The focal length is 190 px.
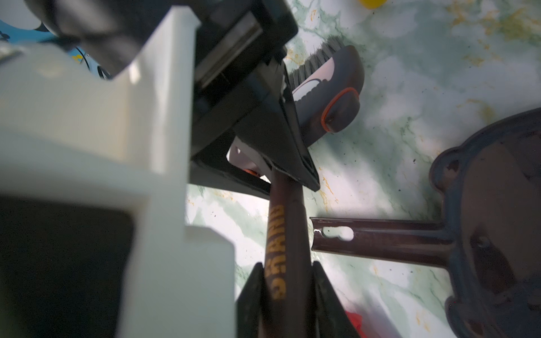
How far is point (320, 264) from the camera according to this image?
0.284 feet

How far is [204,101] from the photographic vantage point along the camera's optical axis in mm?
71

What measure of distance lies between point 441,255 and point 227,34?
182 millimetres

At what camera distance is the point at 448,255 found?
13.5 cm

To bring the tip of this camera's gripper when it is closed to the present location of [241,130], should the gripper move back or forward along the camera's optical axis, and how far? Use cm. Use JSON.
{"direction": "back", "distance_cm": 1.8}

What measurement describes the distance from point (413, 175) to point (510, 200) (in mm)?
57

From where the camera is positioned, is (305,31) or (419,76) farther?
(305,31)

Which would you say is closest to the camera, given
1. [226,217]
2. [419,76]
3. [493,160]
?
[493,160]

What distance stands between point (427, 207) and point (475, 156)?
4.7 centimetres

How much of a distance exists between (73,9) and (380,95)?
0.194 m

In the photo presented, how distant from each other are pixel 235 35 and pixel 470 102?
0.178m

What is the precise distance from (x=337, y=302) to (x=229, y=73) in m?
0.085

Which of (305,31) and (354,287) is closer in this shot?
(354,287)

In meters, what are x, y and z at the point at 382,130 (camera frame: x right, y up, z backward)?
(0.087, 0.028, -0.172)

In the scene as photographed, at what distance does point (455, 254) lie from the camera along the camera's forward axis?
134 millimetres

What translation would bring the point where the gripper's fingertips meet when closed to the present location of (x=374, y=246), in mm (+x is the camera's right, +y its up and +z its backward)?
(75, -15, -66)

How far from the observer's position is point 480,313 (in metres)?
0.124

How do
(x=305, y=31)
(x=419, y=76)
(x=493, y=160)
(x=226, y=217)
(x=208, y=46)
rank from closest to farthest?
1. (x=208, y=46)
2. (x=493, y=160)
3. (x=419, y=76)
4. (x=305, y=31)
5. (x=226, y=217)

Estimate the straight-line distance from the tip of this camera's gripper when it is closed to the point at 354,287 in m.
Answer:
0.114

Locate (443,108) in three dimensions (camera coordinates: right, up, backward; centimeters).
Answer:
(12.6, 4.2, -15.2)

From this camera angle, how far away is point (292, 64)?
223mm

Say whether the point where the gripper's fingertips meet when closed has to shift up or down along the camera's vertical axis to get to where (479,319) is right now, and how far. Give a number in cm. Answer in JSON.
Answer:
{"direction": "down", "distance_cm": 4.6}

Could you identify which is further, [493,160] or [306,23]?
[306,23]

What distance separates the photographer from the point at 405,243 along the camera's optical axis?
14.7cm

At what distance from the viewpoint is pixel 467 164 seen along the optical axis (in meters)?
0.135

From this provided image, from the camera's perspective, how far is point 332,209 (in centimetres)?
18.7

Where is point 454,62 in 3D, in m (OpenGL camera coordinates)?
(0.135, 0.076, -0.151)
